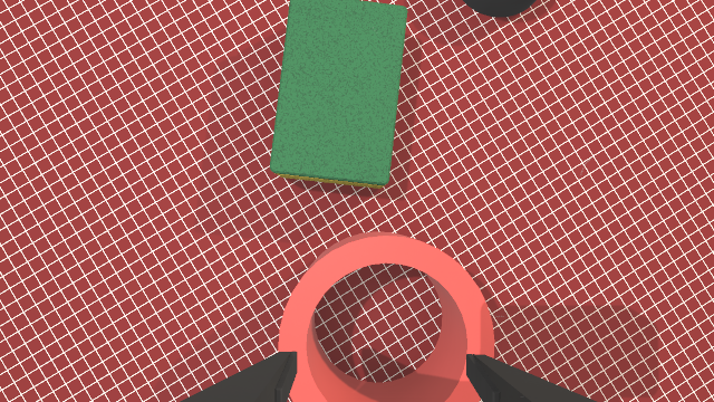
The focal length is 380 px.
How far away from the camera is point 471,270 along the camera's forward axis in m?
0.23

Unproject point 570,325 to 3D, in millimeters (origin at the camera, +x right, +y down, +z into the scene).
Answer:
(129, 75, 232)

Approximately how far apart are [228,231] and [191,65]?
10.2 centimetres

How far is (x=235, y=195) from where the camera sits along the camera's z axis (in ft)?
0.75

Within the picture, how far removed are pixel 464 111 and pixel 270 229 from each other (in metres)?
0.14

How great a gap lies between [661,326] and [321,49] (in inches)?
10.15

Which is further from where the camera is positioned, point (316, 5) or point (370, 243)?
point (316, 5)

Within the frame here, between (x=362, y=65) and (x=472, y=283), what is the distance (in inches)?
4.90

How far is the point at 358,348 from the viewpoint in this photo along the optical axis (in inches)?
8.96

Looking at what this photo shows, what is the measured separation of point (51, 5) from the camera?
9.05 inches

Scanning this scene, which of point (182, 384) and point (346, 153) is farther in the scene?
point (182, 384)

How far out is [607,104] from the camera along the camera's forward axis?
238mm

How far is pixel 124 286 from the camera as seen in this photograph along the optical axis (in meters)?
0.23

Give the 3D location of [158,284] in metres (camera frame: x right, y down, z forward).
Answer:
(-0.116, 0.049, 0.226)

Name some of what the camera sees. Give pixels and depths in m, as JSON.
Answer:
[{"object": "sponge", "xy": [339, 92], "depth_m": 0.204}]

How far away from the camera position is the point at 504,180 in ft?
0.77

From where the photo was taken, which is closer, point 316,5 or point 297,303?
point 297,303

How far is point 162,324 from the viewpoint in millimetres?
225
